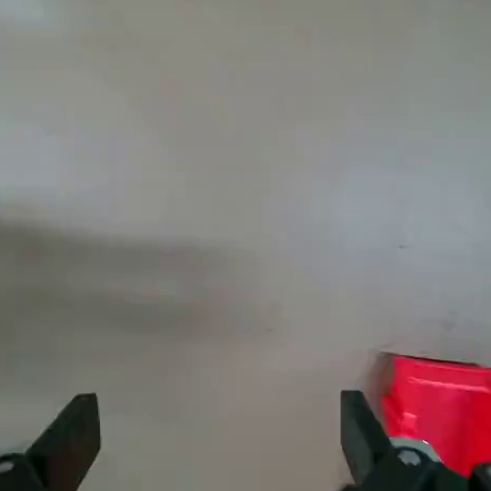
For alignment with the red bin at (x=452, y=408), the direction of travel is right.
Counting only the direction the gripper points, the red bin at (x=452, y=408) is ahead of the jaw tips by 28 cm.
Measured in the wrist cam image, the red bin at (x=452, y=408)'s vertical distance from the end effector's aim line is 15 cm down.
